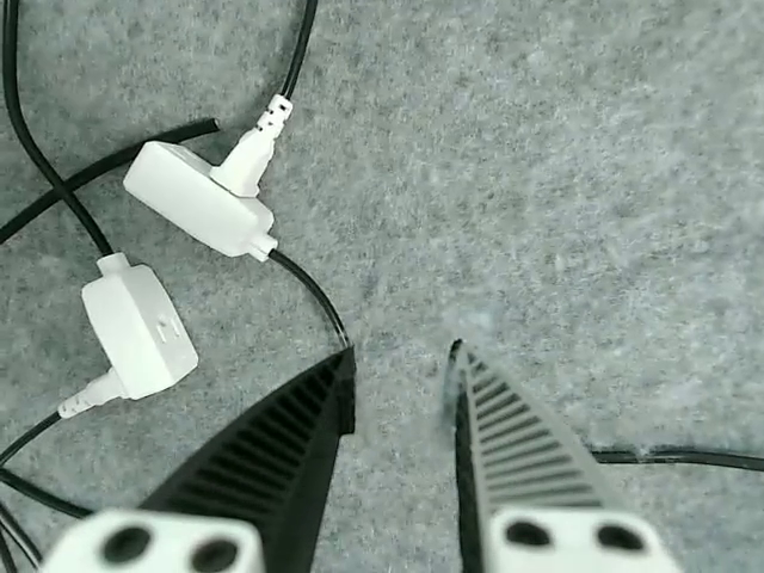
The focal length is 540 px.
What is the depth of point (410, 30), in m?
0.192
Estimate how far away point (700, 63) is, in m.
0.183
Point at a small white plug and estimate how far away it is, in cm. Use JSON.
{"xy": [253, 146], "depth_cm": 19.1}
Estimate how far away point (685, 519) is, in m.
0.221
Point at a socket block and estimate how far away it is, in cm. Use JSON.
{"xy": [197, 201], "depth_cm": 18.8}
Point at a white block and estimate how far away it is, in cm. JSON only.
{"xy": [139, 331], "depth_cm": 20.3}
